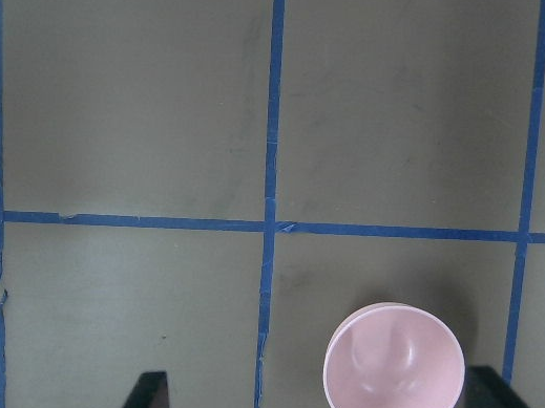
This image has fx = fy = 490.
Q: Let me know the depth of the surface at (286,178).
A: 43.9 centimeters
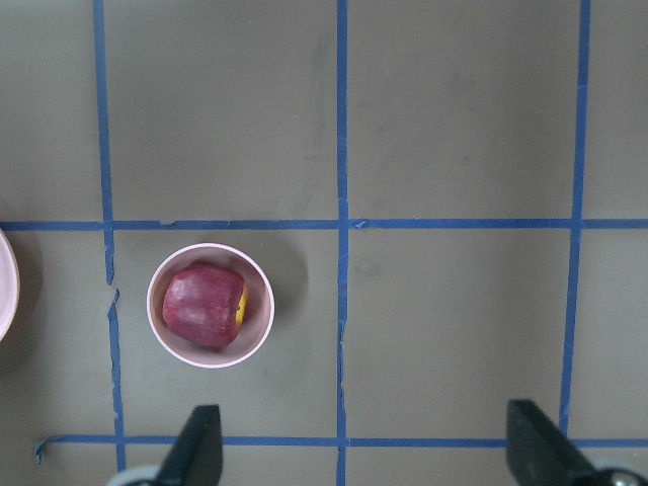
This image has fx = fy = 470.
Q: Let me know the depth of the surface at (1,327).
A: 48.0 centimeters
